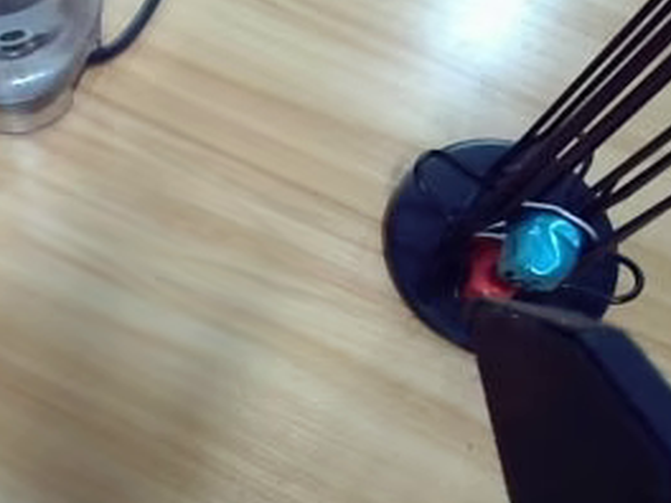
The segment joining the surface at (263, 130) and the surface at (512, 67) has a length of 13.9 centimeters.
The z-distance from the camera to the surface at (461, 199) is 38.3 centimeters.
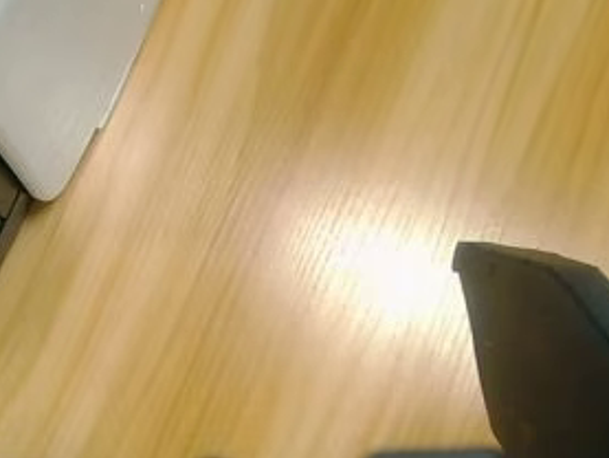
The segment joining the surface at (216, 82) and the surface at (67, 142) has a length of 8.8 centimeters.
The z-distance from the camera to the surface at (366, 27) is 36.1 centimeters.
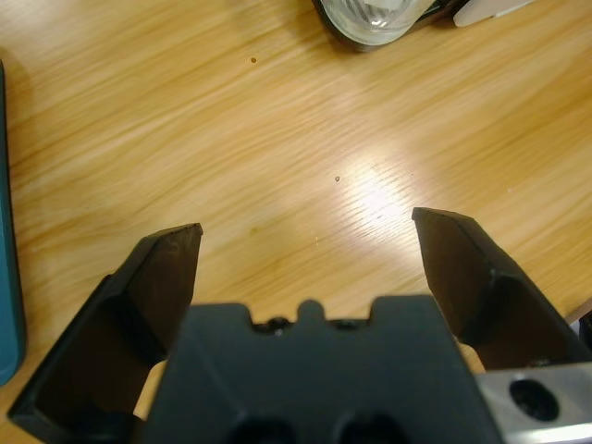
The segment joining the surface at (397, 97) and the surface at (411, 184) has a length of 6.6 centimeters.
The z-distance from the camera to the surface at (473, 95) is 21.5 centimeters.
